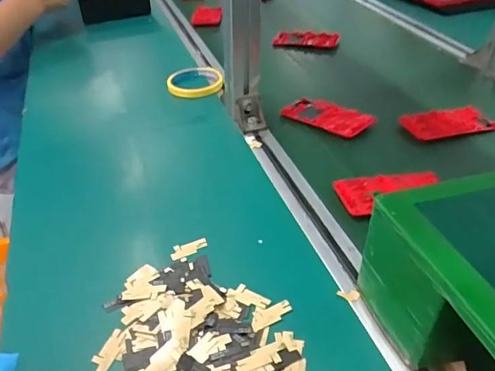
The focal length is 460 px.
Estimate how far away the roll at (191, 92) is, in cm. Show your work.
Edge pixels: (166, 87), (223, 79)
True span ~ 9.6 cm
Span in pixels = sqrt((223 - 166)**2 + (87 - 79)**2) = 58 px
Depth = focal length * true span / span in pixels = 460 * 9.6 / 58 = 76.1 cm
